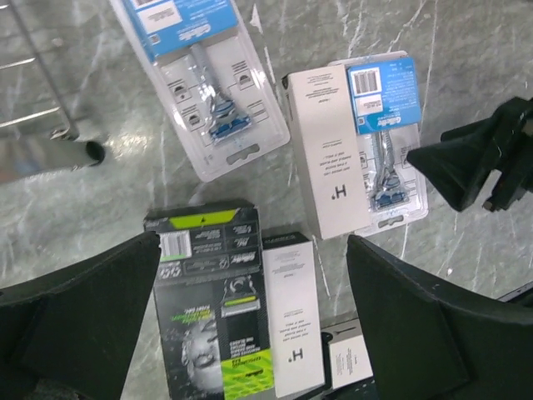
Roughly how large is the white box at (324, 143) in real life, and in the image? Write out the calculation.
Real size ≈ 16.3 cm
Opposite edges: (312, 70), (340, 234)
Size in the image = sqrt((340 - 312)^2 + (234 - 70)^2) = 166 px
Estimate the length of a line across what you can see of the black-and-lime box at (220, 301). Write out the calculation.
Real size ≈ 9.4 cm
Opposite edges: (156, 310), (264, 295)
Size in the image = sqrt((264 - 156)^2 + (310 - 295)^2) = 109 px
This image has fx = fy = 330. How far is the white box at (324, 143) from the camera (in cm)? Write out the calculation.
Distance from the camera = focal length * real size / size in the image = 330 * 16.3 / 166 = 32.4 cm
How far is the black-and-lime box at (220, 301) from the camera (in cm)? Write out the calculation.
Distance from the camera = focal length * real size / size in the image = 330 * 9.4 / 109 = 28.5 cm
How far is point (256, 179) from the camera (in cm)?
33.8
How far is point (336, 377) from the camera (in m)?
0.358
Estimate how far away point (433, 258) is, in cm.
41.7
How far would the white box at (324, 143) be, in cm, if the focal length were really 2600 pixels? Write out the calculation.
Distance from the camera = focal length * real size / size in the image = 2600 * 16.3 / 166 = 255.3 cm
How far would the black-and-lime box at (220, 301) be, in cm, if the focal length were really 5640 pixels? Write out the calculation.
Distance from the camera = focal length * real size / size in the image = 5640 * 9.4 / 109 = 486.4 cm
